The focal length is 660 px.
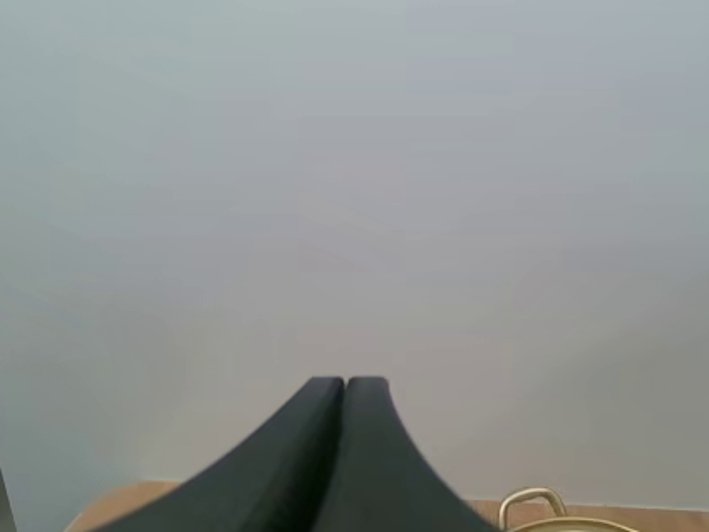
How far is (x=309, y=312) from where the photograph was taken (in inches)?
22.64

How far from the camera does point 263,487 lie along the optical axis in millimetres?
78

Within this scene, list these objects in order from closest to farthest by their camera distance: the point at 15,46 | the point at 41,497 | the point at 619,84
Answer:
1. the point at 619,84
2. the point at 15,46
3. the point at 41,497

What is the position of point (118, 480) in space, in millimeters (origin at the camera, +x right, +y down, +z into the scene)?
(-232, 212, 674)

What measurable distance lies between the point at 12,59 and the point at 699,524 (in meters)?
0.700

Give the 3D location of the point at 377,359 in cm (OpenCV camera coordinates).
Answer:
(2.2, 8.2, 57.7)

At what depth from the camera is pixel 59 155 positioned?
567 mm

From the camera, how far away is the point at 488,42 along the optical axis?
47.2cm

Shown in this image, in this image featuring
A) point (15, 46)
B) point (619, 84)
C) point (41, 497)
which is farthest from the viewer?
point (41, 497)

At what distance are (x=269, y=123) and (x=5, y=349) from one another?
1.130 feet

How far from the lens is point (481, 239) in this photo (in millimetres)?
524

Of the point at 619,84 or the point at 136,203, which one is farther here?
the point at 136,203

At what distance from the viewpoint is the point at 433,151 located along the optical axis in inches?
19.99

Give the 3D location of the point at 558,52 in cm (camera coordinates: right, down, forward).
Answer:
(15.2, -15.8, 46.6)

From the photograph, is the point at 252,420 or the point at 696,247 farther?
the point at 252,420

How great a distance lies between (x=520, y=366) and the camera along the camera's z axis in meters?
0.555

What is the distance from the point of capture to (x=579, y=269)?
1.697 feet

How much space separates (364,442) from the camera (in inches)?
3.70

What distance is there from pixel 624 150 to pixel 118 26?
0.404 meters

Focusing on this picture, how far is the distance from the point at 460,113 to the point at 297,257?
0.596 feet

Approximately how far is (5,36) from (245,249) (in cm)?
25.3

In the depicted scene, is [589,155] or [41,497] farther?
[41,497]

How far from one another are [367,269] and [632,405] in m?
0.257
